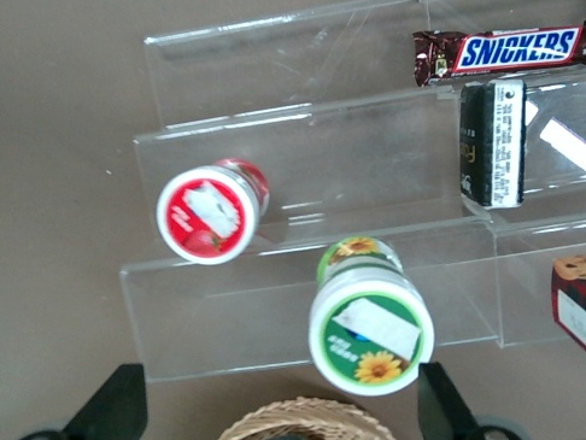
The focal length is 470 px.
Prompt: Which side of the red gum @ column 209, row 211, left or right in the camera view, faces away from the green gum @ column 368, row 321?
Response: Left.

Prompt: To push the green gum @ column 368, row 321 toward the red gum @ column 209, row 211, should I put my hand on the right or left side of the green gum @ column 368, row 321, as seen from the camera?
Response: Right.

